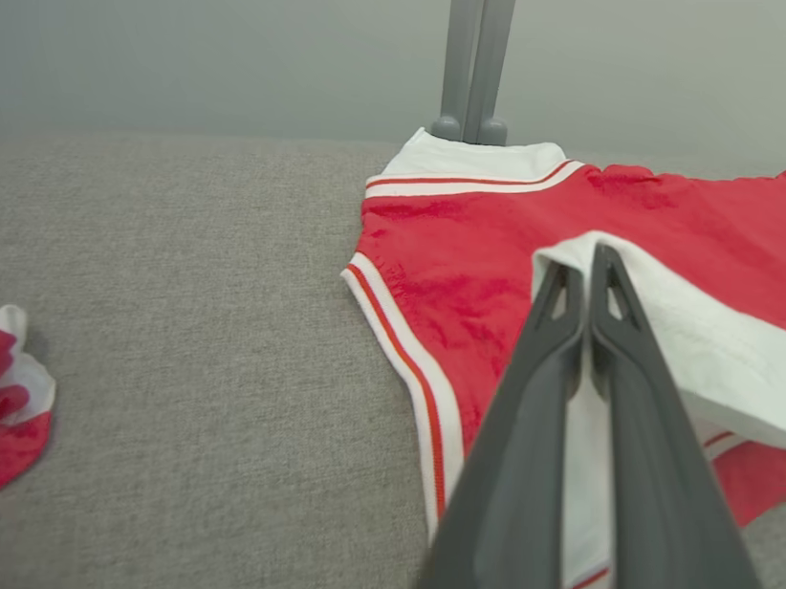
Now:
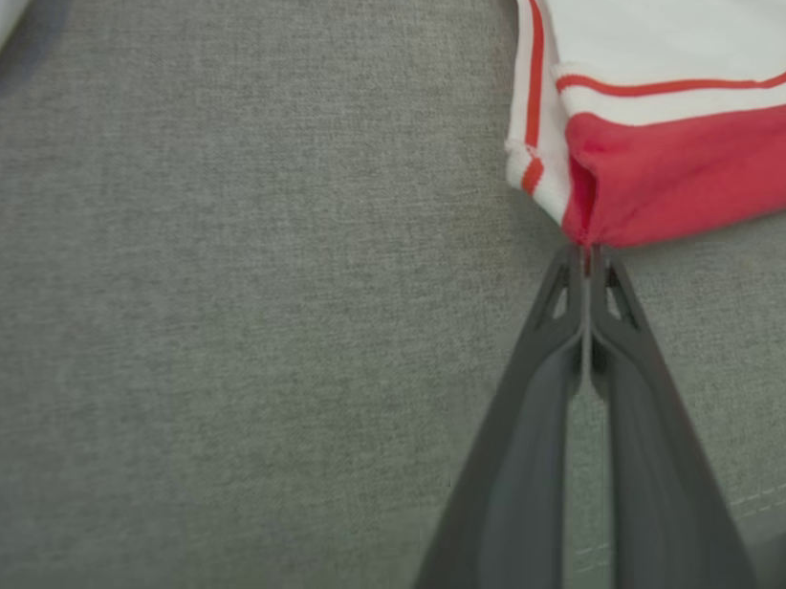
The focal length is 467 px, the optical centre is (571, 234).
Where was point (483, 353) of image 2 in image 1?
out of view
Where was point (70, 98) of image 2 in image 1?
out of view
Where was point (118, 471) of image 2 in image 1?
out of view
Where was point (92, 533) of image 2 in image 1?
out of view
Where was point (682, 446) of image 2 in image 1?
on the gripper
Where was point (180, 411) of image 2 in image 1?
out of view
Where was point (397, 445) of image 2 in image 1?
out of view
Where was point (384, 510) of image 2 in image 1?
out of view
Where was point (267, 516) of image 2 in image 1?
out of view
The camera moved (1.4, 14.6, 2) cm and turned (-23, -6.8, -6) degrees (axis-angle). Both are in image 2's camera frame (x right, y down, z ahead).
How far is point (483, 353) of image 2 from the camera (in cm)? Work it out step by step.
Match in image 1: out of view, so can't triangulate
Depth ≈ 13.1 cm
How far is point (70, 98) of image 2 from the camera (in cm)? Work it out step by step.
Match in image 1: out of view, so can't triangulate
Depth ≈ 12.0 cm
